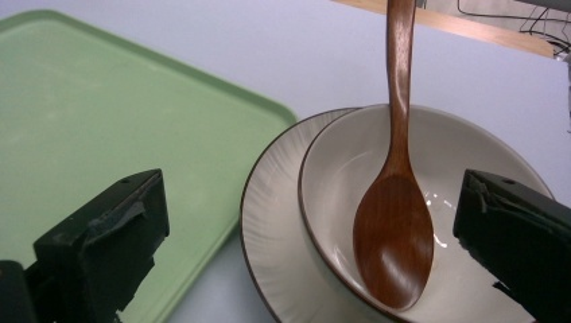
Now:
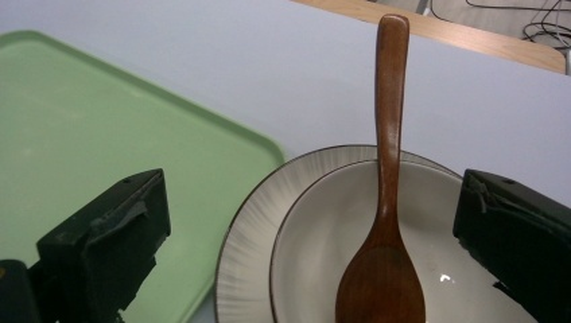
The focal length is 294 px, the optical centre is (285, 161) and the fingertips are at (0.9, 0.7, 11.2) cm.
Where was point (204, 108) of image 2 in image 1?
[219, 78]
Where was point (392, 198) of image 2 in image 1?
[403, 135]
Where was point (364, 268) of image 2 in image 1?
[377, 199]
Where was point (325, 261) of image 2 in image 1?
[340, 201]
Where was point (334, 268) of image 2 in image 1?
[348, 209]
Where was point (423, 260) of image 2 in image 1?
[430, 202]
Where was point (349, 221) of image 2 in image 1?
[361, 165]
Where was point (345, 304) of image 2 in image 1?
[361, 230]
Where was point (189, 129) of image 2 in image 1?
[204, 98]
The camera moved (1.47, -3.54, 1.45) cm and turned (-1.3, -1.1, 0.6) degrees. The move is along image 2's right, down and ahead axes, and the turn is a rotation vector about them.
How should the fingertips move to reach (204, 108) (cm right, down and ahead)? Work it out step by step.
In image 1: (219, 78)
Lens distortion: small
Without the rotation = (219, 78) rotated by (1.3, 1.1, -0.6) degrees = (224, 72)
Disparity in y = 72 - 108 = -36 px
Pixels from centre = 72 - 161 = -89 px
Depth = (focal length * move down - pixels from centre * move ahead) / disparity = (294 * (-3.54) - (-89) * 1.45) / (-36) = (-1040.76 - (-129.05)) / (-36) = -911.71 / (-36) = 25.3 cm
Right of the camera = (x - centre x) * depth / focal length = (204 - 285) * 25.3 / 294 = -7.0 cm
Down from the camera = (y - centre y) * depth / focal length = (108 - 161) * 25.3 / 294 = -4.6 cm
Offset = (right, down, depth) - fingertips = (-7.0, -4.6, 25.3) - (0.9, 0.7, 11.2) = (-7.9, -5.3, 14.1) cm
Between the fingers? no
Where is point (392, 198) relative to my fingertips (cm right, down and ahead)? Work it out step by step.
In image 1: (403, 135)
Lens distortion: small
Without the rotation = (403, 135) rotated by (1.3, 1.1, -0.6) degrees = (410, 127)
Disparity in y = 127 - 198 = -71 px
Pixels from centre = 127 - 161 = -34 px
Depth = (focal length * move down - pixels from centre * move ahead) / disparity = (294 * (-3.54) - (-34) * 1.45) / (-71) = (-1040.76 - (-49.3)) / (-71) = -991.46 / (-71) = 14.0 cm
Right of the camera = (x - centre x) * depth / focal length = (392 - 285) * 14.0 / 294 = 5.1 cm
Down from the camera = (y - centre y) * depth / focal length = (198 - 161) * 14.0 / 294 = 1.8 cm
Offset = (right, down, depth) - fingertips = (5.1, 1.8, 14.0) - (0.9, 0.7, 11.2) = (4.2, 1.1, 2.8) cm
Between the fingers? no
